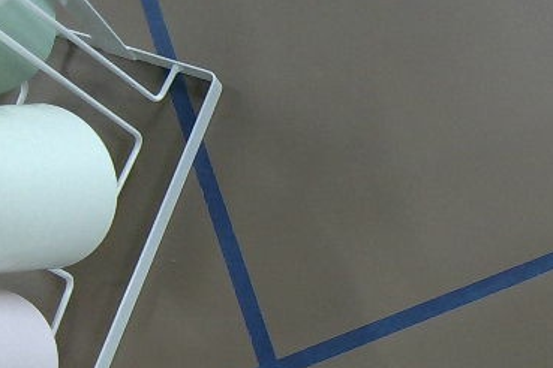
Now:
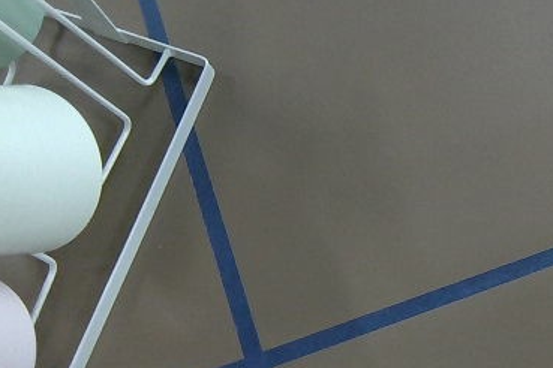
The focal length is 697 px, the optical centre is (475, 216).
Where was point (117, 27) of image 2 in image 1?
[126, 45]
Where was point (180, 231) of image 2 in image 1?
[193, 243]
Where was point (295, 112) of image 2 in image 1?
[303, 124]
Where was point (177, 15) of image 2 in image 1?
[184, 32]
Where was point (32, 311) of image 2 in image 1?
[51, 325]
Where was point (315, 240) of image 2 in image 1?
[325, 248]
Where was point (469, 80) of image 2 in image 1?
[472, 87]
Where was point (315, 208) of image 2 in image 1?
[325, 217]
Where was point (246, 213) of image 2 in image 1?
[257, 224]
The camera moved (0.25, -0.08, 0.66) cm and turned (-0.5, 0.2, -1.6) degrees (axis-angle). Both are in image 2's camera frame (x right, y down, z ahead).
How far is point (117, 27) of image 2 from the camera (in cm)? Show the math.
Match in image 1: (126, 45)
Lens distortion: small
Corrected for the turn = (126, 45) rotated by (0.5, -0.2, 1.6) degrees = (127, 28)
Parallax in x = 127 - 117 = 10 px
Pixels from centre = 127 - 475 = -348 px
Depth = (focal length * move right - pixels from centre * move ahead) / parallax = (697 * 0.25 - (-348) * 0.66) / 10 = (174.25 - (-229.68)) / 10 = 403.93 / 10 = 40.4 cm
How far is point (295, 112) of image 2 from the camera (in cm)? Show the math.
Match in image 1: (303, 124)
Lens distortion: small
Corrected for the turn = (303, 124) rotated by (0.5, -0.2, 1.6) degrees = (303, 113)
Parallax in x = 303 - 295 = 8 px, too small to triangulate
Depth by eye ~ 39.7 cm
